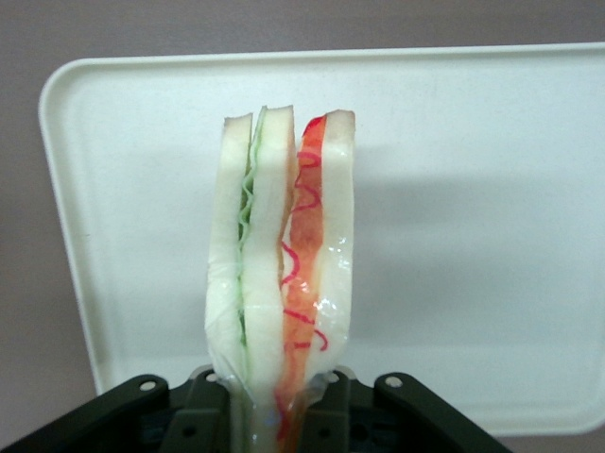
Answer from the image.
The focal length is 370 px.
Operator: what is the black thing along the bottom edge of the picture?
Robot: a gripper's jaws
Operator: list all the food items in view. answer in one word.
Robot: sandwich
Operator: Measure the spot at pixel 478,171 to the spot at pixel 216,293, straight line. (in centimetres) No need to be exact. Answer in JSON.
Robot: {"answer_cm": 20}
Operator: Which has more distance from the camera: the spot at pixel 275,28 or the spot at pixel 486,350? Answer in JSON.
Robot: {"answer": "spot at pixel 486,350"}
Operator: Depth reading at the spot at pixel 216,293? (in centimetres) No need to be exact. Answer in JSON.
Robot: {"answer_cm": 11}
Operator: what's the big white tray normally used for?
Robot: carrying or serving food
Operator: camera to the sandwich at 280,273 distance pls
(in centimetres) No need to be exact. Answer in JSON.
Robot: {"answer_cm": 11}
